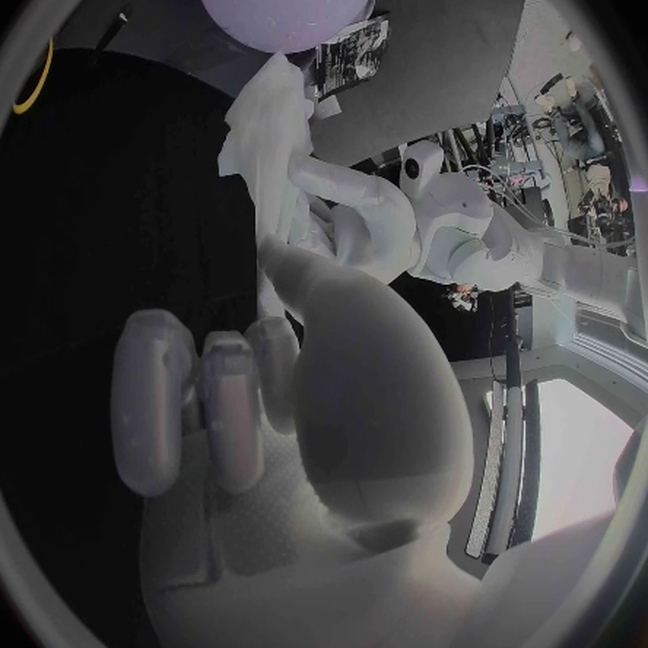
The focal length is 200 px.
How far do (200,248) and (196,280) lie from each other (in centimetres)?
7.4

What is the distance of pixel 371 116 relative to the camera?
40.0cm

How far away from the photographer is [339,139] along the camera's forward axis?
1.570ft

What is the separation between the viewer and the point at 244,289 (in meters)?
0.602

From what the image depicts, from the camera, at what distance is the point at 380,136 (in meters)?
0.490

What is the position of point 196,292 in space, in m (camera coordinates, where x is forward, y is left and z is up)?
(0.454, 0.342, 0.065)

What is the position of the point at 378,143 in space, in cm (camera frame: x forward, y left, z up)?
(52.6, -18.9, 47.1)

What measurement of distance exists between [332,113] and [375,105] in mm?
117

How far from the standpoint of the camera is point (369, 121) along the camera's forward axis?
422 millimetres

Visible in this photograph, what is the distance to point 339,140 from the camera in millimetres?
485

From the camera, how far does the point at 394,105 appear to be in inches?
14.51

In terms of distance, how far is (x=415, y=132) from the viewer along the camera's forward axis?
0.477 m

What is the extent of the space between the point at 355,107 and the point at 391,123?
143 millimetres

